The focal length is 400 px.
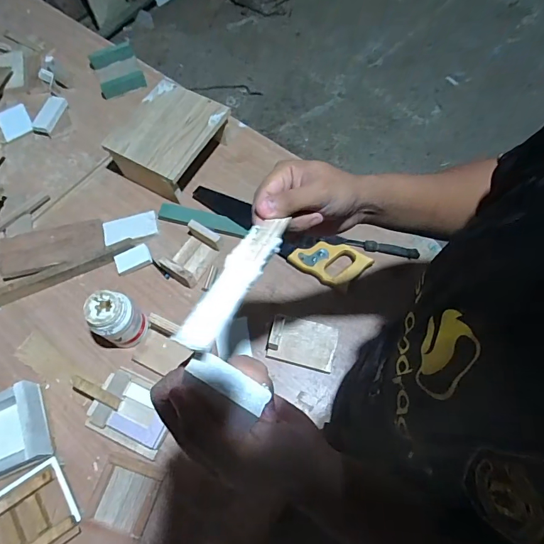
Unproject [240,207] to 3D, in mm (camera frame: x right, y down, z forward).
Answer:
(-70, -141, 867)

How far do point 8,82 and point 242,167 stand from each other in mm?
669

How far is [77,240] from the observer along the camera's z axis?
2.765 feet

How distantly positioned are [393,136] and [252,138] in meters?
1.15

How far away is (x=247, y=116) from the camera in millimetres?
1954

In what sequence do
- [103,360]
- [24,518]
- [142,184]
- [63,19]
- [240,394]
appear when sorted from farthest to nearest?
[63,19] → [142,184] → [103,360] → [24,518] → [240,394]

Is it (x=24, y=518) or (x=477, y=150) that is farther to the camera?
(x=477, y=150)

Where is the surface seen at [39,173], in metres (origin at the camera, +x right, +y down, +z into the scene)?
(-0.559, -0.236, 0.949)

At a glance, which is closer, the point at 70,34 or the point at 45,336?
the point at 45,336

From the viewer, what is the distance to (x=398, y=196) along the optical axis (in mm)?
409

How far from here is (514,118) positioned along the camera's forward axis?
1945mm

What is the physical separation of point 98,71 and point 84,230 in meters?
0.49

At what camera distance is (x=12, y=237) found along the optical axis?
0.86 metres

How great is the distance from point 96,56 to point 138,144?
42.6 centimetres

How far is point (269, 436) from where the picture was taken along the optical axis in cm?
24.9

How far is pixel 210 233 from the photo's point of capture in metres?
0.81

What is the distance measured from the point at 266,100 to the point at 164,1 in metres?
0.96

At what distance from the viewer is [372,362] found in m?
0.52

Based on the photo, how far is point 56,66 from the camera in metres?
1.04

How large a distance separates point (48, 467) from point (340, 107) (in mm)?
1895

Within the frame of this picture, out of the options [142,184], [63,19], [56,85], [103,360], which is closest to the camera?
[103,360]

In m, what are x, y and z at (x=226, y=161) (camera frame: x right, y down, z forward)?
(-0.109, -0.264, 0.945)

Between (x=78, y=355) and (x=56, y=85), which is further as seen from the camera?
(x=56, y=85)
